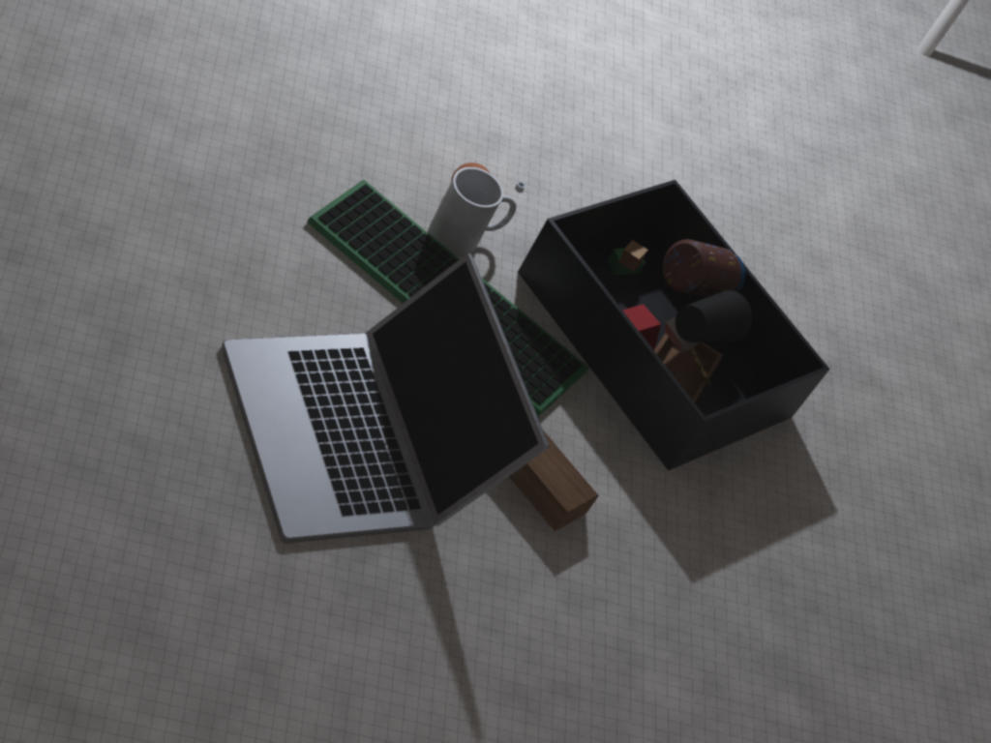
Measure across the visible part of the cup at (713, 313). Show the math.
True size: about 6.7 cm
Edge pixels: (713, 295), (713, 341)
Size in pixels = 341 - 295 = 46 px
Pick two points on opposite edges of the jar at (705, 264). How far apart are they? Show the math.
True size: about 7.3 cm
Edge pixels: (697, 295), (710, 245)
Size in pixels = sqrt((710 - 697)^2 + (295 - 245)^2) = 52 px
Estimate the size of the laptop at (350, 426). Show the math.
True size: about 35.5 cm
Edge pixels: (255, 460), (517, 367)
Size in pixels = sqrt((517 - 255)^2 + (460 - 367)^2) = 278 px
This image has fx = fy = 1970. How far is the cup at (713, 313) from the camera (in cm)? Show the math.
Depth = focal length * true size / size in pixels = 1970 * 6.7 / 46 = 286.9 cm
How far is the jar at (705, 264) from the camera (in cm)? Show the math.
Depth = focal length * true size / size in pixels = 1970 * 7.3 / 52 = 276.6 cm
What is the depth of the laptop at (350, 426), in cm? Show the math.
Depth = focal length * true size / size in pixels = 1970 * 35.5 / 278 = 251.6 cm
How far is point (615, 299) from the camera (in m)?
2.93
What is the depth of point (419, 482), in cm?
257.6
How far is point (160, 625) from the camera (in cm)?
232.2
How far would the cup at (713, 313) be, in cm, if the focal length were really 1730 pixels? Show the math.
Depth = focal length * true size / size in pixels = 1730 * 6.7 / 46 = 252.0 cm
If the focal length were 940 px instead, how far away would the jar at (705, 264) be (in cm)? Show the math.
Depth = focal length * true size / size in pixels = 940 * 7.3 / 52 = 132.0 cm
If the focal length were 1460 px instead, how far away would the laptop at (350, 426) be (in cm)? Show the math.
Depth = focal length * true size / size in pixels = 1460 * 35.5 / 278 = 186.4 cm
